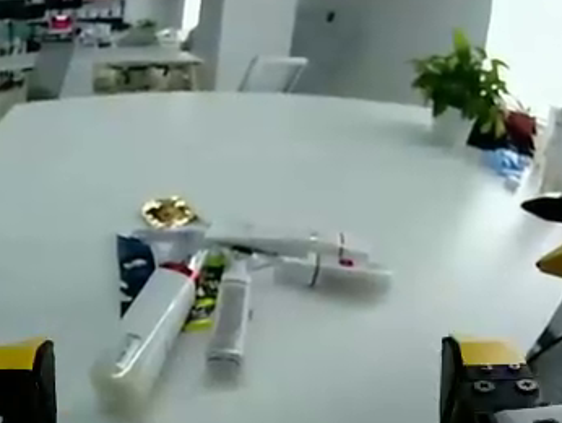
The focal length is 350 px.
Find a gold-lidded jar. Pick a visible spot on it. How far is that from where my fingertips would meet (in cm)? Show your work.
Where the fingertips would meet: pixel (230, 329), depth ≈ 12.4 cm
Gold-lidded jar: pixel (163, 215), depth ≈ 43.2 cm
Forward = object depth − fingertip depth = 43.2 − 12.4 = 30.8 cm
Right of the fingertips ≈ -9.1 cm
Down from the fingertips ≈ -2.6 cm
Straight-line distance = √(forward² + right² + down²) = √(30.8² + (-9.1)² + (-2.6)²) = 32.2 cm
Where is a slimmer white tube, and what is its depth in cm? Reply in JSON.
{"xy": [228, 314], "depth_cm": 26.6}
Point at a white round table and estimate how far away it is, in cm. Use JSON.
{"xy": [332, 187], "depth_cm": 56.7}
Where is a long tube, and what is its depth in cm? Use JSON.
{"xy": [306, 257], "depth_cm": 35.1}
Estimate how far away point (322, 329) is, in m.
0.293
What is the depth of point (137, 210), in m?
0.446
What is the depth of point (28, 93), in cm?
180.0
